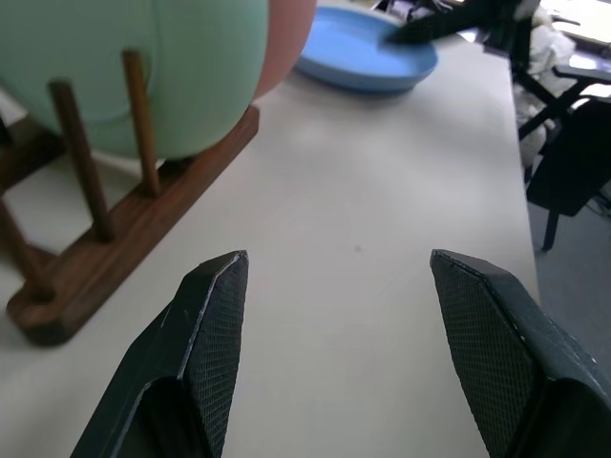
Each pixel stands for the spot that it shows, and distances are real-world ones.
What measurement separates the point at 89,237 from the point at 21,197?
7.0 cm

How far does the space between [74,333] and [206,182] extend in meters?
0.12

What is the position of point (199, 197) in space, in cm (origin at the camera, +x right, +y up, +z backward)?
(-6.9, 2.1, -24.1)

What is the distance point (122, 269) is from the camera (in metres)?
0.19

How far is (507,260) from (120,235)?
23.8 centimetres

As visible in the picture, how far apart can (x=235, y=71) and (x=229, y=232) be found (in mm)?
94

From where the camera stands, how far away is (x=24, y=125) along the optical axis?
232 mm

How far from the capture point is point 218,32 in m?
0.16

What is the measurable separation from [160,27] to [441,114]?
0.31m

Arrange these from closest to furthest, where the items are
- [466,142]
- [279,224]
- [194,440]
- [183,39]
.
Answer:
[194,440], [183,39], [279,224], [466,142]

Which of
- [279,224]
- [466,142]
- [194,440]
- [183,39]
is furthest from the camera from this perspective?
[466,142]

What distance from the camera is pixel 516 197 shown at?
0.31m

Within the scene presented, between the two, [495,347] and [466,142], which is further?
[466,142]

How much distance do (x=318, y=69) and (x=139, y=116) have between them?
9.32 inches

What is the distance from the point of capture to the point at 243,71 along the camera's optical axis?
172 mm

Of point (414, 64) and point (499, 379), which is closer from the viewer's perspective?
point (499, 379)

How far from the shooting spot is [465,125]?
1.252 feet

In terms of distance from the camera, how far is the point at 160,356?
6.1cm

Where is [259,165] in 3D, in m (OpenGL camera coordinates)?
(-0.034, 0.047, -0.274)

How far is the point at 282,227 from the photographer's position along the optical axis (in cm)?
23.5

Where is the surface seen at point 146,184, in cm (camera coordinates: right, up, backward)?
(-8.8, 2.5, -20.6)

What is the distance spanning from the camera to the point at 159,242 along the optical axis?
21.2 cm
